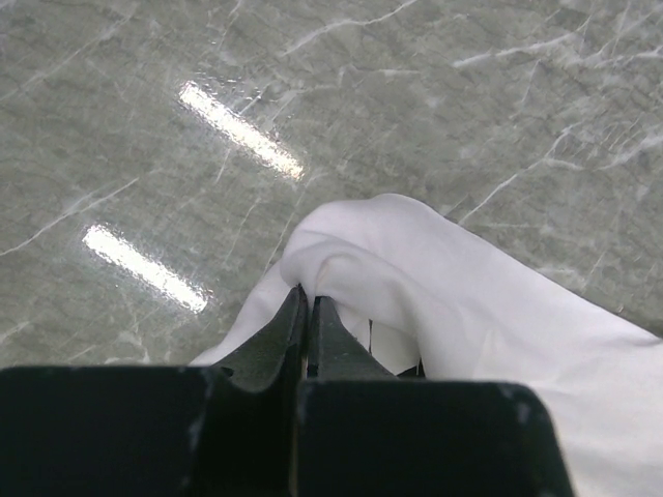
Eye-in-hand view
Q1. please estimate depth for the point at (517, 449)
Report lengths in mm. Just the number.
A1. 30

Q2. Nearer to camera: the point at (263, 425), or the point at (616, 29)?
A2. point at (263, 425)

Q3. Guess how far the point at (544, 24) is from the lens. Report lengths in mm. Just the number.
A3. 249

